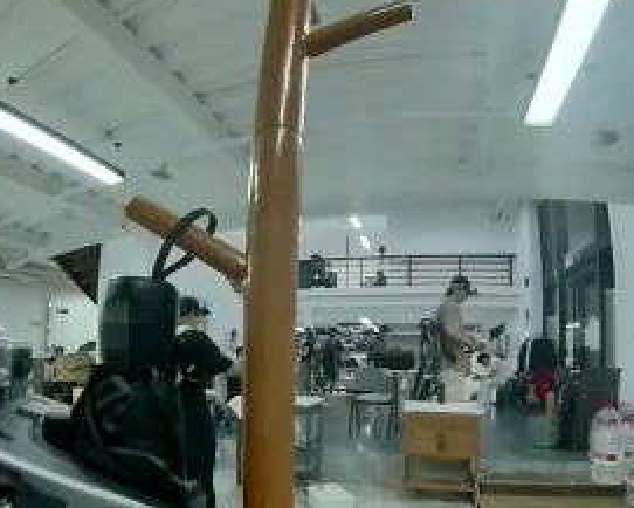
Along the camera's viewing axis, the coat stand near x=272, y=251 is 0.21 m out.
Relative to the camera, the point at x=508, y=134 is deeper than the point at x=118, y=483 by 2.61 m.
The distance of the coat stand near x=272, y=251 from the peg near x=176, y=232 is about 0.06 m.
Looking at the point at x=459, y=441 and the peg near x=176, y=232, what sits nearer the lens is the peg near x=176, y=232.
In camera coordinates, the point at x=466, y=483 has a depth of 2.28 m.
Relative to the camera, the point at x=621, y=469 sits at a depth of 1.84 m.
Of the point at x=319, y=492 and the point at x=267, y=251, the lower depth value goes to the point at x=267, y=251.
